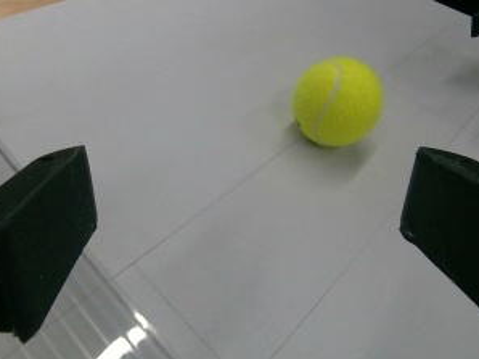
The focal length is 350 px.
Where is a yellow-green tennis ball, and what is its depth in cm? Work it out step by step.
Pixel: (338, 90)
Edges: (293, 101), (381, 101)
Size in pixels = 381 - 293 = 88 px
True size: about 6.2 cm
Depth = focal length * true size / size in pixels = 350 * 6.2 / 88 = 24.7 cm
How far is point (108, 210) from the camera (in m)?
0.224
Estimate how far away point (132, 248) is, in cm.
21.0
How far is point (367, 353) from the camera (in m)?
0.191
